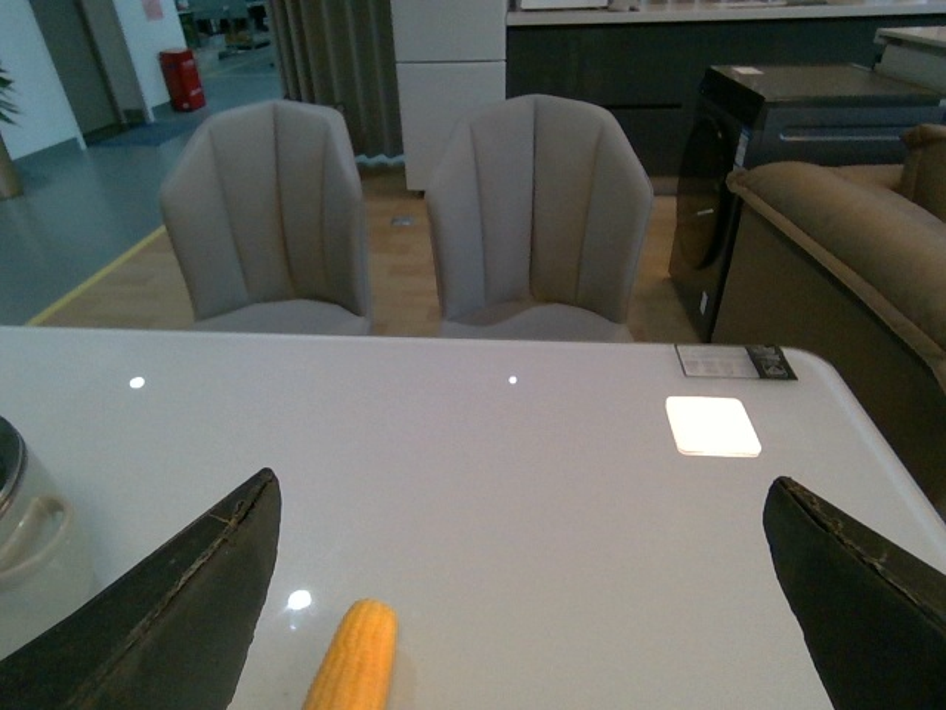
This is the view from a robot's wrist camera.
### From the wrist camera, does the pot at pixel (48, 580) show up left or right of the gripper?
left

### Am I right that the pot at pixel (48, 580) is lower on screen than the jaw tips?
yes

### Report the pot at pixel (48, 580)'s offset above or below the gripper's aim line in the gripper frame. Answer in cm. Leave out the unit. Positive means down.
26.4

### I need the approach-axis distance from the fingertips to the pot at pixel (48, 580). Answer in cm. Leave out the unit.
19.7

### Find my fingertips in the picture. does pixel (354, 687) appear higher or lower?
lower

